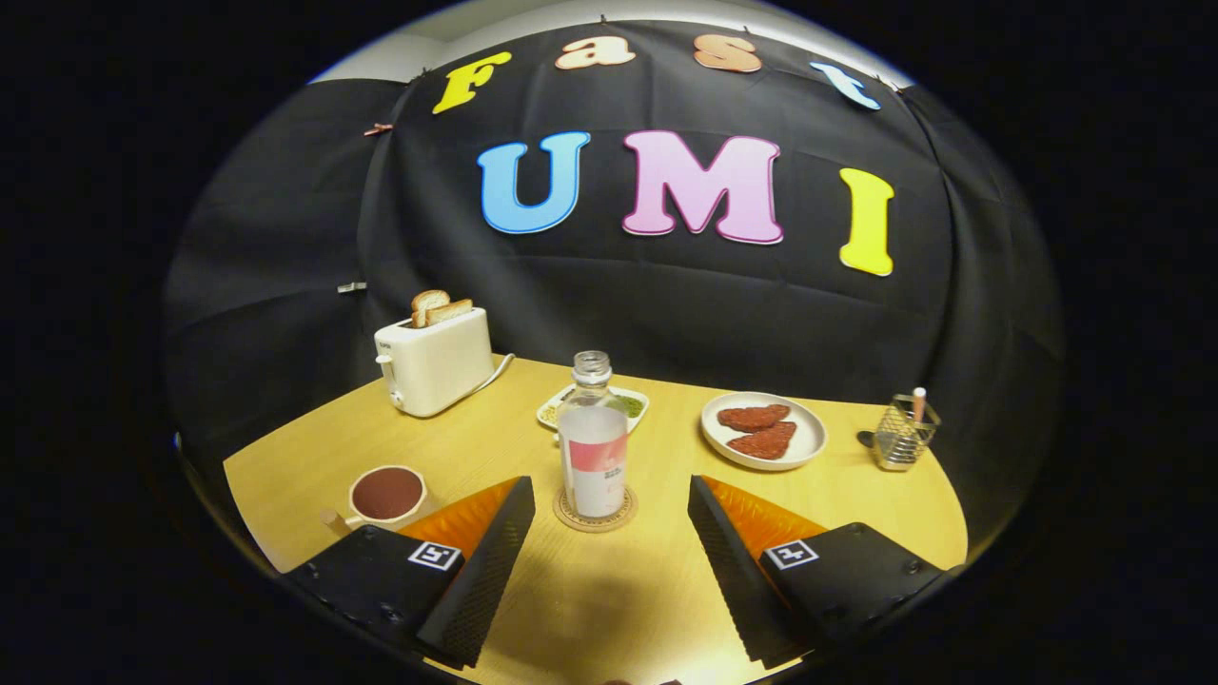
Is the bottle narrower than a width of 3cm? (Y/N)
N

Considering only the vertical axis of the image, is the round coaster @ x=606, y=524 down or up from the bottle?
down

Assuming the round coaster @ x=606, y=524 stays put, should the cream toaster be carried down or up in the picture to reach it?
down

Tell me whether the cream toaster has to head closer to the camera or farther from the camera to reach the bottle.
closer

